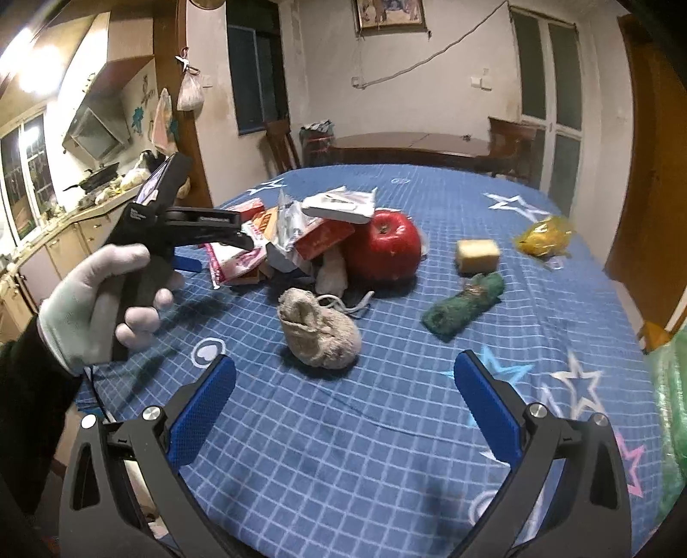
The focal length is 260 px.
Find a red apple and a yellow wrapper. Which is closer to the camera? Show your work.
Red apple: pixel (385, 249), depth ~ 23.4 cm
Yellow wrapper: pixel (547, 239), depth ~ 26.9 cm
Comparison: 23.4 < 26.9
Closer: red apple
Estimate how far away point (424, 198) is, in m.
0.474
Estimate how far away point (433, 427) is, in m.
0.144
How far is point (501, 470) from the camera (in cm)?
10.9
